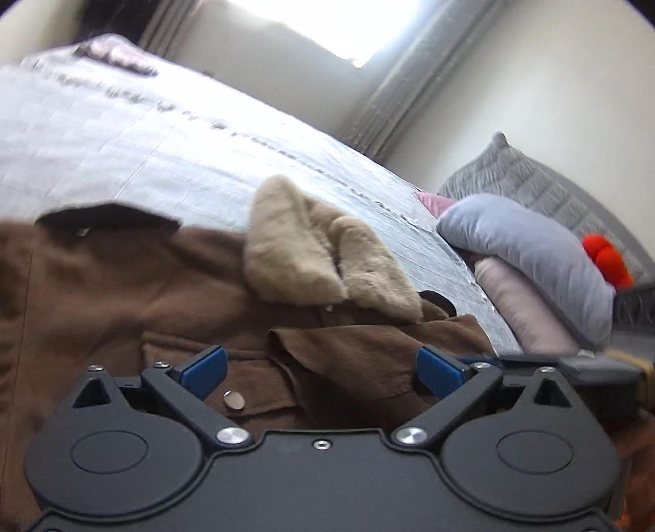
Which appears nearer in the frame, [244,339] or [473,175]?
[244,339]

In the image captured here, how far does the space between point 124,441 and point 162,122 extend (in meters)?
0.58

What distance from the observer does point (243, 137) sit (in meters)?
0.63

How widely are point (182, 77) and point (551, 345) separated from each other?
1414 millimetres

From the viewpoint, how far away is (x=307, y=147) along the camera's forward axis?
886 millimetres

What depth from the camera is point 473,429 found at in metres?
0.06

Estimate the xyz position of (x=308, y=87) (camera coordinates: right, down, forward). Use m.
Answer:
(-0.095, -1.394, 1.927)

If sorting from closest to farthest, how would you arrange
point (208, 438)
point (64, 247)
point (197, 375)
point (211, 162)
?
point (208, 438), point (197, 375), point (64, 247), point (211, 162)

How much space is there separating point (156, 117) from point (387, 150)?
215.5 centimetres

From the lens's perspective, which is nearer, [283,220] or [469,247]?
[283,220]

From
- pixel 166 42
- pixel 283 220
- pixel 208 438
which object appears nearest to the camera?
pixel 208 438

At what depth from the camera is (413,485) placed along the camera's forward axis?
0.04m

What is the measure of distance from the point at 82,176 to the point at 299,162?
54.8 cm

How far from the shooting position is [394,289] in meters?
0.38

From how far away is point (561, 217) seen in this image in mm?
1084

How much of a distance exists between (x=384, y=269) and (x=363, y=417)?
0.711ft

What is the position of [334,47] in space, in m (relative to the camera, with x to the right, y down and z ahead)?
(0.102, -1.719, 1.800)

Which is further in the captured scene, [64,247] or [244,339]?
[244,339]

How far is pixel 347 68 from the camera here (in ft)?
6.17

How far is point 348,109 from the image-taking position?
6.870 feet

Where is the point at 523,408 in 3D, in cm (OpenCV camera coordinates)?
(5.4, 3.5, 6.2)

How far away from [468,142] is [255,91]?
153.3 cm

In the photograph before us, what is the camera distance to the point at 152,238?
227 mm
